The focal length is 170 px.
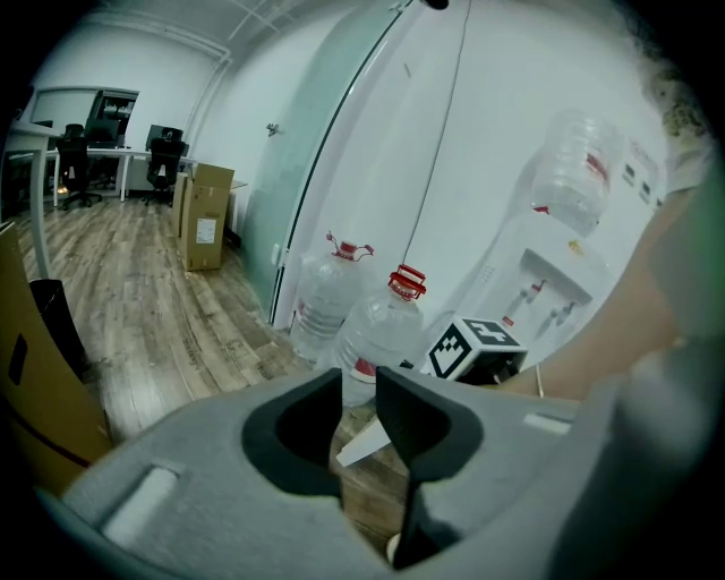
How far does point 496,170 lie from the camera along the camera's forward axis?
1.582ft

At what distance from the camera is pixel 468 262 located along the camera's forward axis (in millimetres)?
604

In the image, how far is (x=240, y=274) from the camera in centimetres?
106.2

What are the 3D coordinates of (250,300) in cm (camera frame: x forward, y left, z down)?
(88.6, 64.5, 8.4)

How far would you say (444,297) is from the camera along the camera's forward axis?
0.669 metres

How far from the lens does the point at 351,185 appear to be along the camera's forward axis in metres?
0.681

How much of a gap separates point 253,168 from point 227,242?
2.462ft

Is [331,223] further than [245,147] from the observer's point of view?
No

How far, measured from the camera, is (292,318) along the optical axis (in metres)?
0.807

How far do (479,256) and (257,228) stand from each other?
47.51 inches

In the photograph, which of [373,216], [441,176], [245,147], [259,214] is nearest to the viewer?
[441,176]

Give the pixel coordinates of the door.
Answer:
(320,125)

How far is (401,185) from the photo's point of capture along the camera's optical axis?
665 millimetres

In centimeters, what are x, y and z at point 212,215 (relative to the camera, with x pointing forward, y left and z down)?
(80.0, 91.5, -43.2)

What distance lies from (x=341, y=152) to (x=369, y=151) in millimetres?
173

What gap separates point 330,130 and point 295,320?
0.751m

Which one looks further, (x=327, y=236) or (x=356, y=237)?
(x=356, y=237)

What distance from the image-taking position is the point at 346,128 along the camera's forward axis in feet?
1.596
